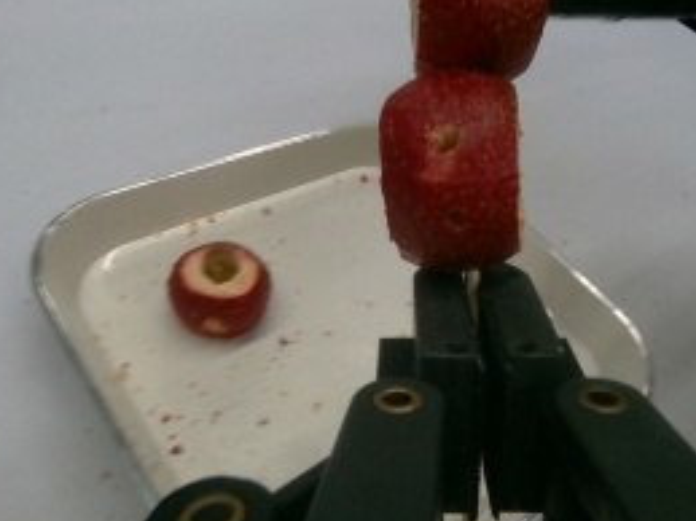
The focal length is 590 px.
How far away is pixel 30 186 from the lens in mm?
212

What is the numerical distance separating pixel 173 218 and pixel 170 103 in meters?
0.075

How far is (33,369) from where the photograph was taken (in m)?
0.168

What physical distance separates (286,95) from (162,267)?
0.117 meters

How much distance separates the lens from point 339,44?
0.315 meters

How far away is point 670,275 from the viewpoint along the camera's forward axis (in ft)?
0.777

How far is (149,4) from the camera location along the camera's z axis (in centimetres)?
30.7

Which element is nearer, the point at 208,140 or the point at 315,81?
the point at 208,140

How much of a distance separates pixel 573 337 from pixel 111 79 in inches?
8.52

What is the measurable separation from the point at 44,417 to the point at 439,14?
0.141 metres

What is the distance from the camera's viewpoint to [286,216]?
0.218 meters

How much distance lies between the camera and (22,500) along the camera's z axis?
0.474 ft

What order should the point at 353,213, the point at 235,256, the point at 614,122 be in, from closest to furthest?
the point at 235,256 < the point at 353,213 < the point at 614,122

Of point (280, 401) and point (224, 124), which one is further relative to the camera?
point (224, 124)

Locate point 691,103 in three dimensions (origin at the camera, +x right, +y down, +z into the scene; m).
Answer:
(0.217, -0.099, 0.348)

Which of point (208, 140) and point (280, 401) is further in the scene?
point (208, 140)

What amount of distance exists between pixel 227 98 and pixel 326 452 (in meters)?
0.170

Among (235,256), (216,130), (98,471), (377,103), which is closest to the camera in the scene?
(98,471)

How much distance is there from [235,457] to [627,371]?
125 millimetres

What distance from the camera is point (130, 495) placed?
5.85 inches

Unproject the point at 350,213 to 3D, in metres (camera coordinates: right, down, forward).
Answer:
(0.002, -0.018, 0.224)

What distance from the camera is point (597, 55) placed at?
0.368m

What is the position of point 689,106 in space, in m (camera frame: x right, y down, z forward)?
(0.212, -0.096, 0.344)
